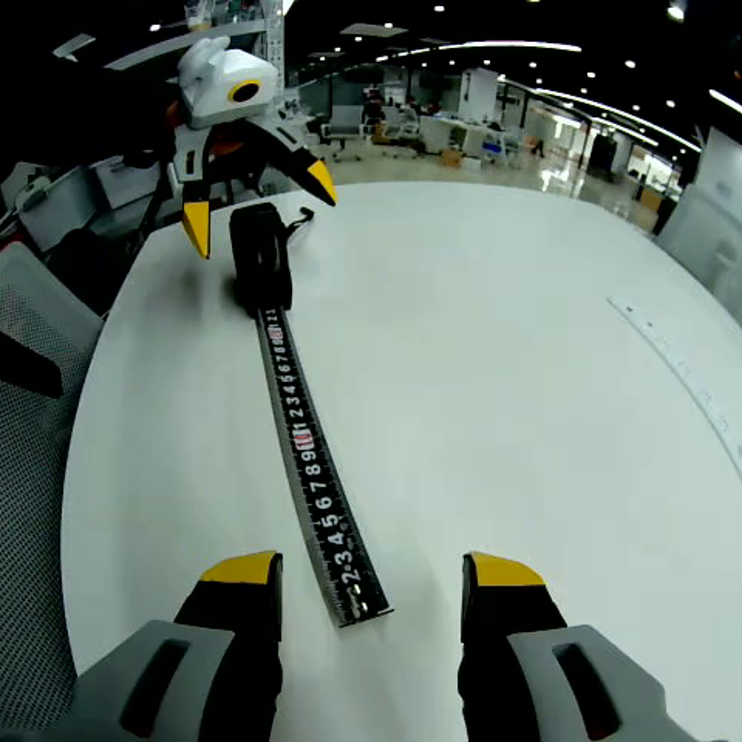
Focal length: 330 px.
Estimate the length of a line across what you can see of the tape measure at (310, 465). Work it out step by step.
Real size ≈ 2.6 cm
Edge pixels: (288, 474), (332, 458)
Size in the image = √((332 − 288)² + (474 − 458)²) = 47 px
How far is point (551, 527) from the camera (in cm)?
16.0
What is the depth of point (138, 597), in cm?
12.3
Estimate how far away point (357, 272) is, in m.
0.305
